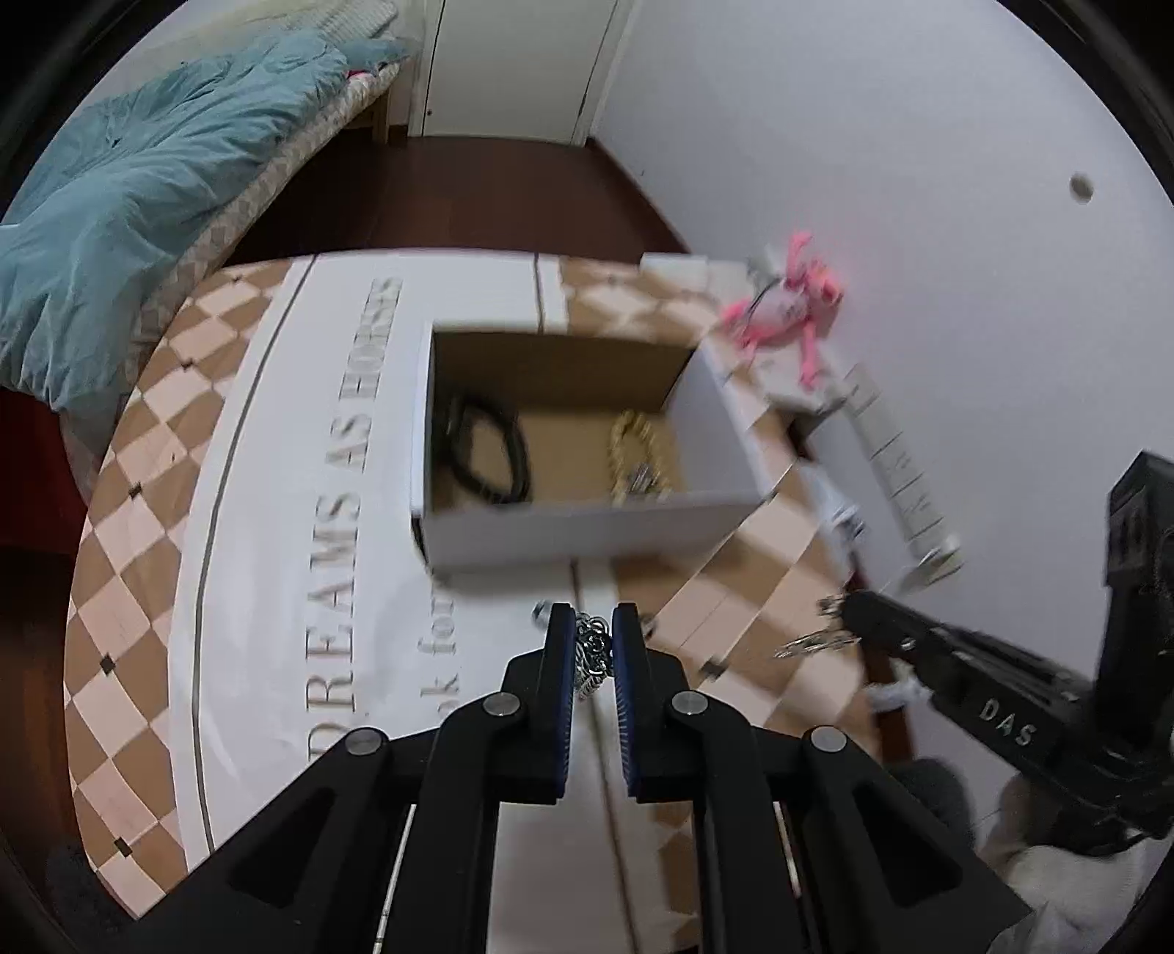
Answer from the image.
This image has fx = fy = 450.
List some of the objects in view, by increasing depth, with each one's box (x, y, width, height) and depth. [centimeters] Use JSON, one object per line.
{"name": "black bracelet", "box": [442, 393, 89, 113], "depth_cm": 24.6}
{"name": "gold beaded bracelet", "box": [609, 410, 62, 94], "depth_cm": 29.4}
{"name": "white cardboard box", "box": [410, 329, 361, 242], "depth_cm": 29.8}
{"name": "white power strip", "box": [845, 364, 117, 222], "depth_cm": 56.9}
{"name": "pink plush toy", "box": [722, 232, 121, 159], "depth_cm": 75.4}

